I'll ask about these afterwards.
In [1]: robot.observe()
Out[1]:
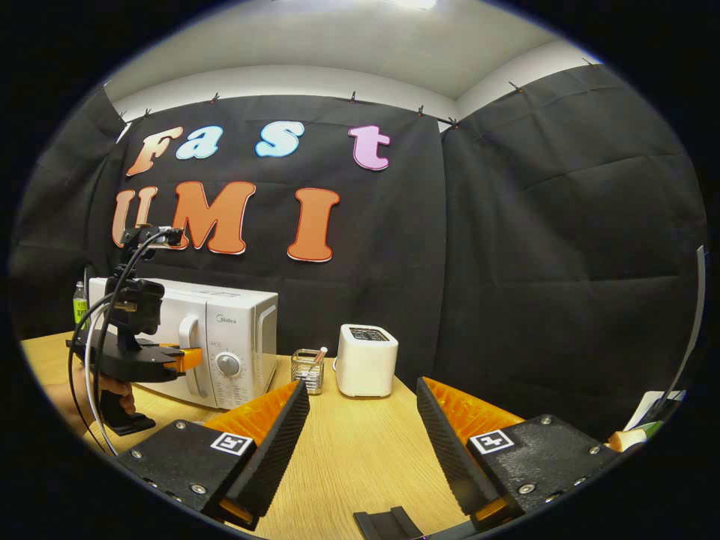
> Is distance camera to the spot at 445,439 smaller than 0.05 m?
no
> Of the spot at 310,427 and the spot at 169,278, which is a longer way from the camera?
the spot at 169,278
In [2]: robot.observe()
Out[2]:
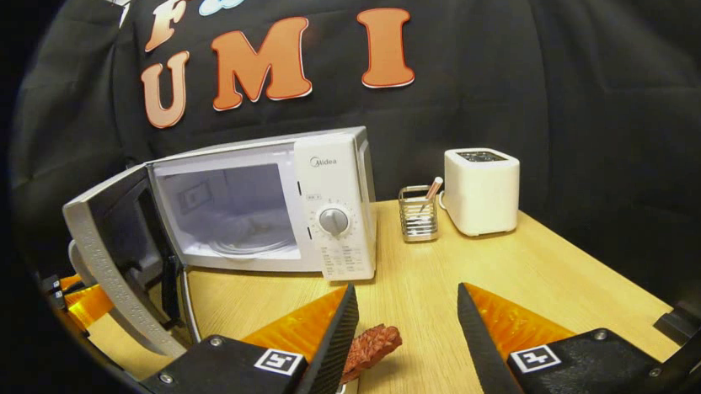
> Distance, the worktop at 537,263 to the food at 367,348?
approx. 0.310 m
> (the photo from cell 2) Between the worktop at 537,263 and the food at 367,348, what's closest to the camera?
the food
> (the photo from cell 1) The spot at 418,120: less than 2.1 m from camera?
yes
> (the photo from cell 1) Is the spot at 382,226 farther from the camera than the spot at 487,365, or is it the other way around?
the spot at 382,226
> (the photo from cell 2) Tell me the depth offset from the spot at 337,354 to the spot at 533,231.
approx. 0.332 m
